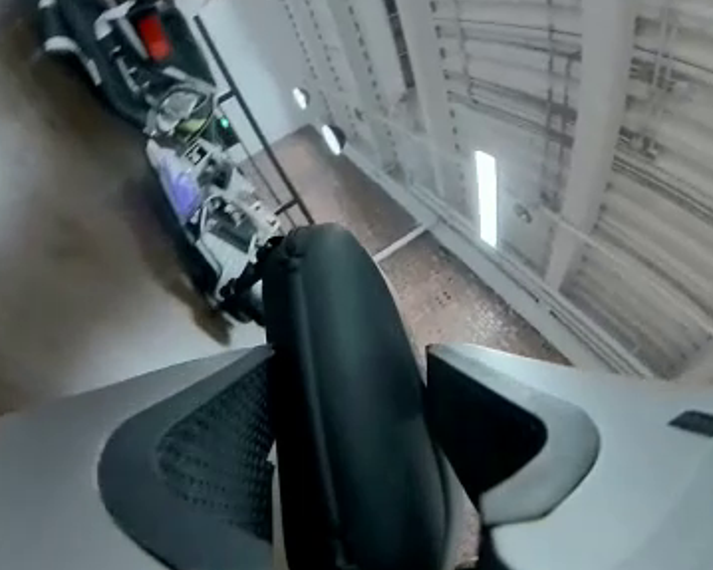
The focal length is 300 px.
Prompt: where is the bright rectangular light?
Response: the bright rectangular light is up on the ceiling.

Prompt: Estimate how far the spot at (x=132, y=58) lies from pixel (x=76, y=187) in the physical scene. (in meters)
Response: 0.25 m.

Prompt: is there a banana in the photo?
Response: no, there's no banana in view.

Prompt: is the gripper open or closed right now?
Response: partly open

